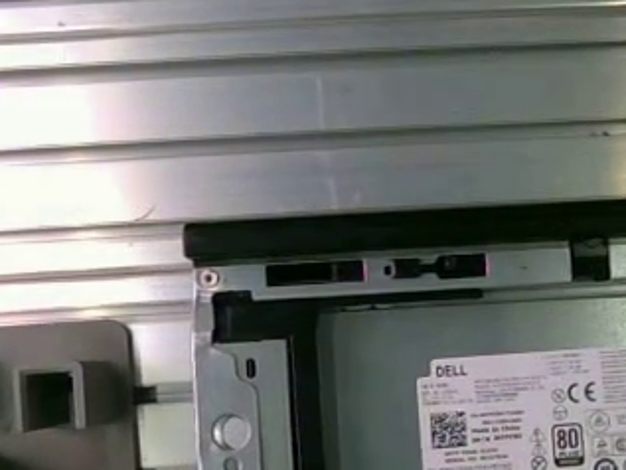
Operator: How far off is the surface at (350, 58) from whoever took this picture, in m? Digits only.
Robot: 0.402
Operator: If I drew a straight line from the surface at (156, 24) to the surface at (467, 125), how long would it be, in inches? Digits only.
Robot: 6.4
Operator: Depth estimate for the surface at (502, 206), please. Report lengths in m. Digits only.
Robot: 0.388
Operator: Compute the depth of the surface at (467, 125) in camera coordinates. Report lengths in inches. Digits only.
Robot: 15.5
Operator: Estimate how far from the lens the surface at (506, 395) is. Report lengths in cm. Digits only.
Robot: 21.6
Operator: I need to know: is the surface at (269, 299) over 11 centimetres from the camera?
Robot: yes
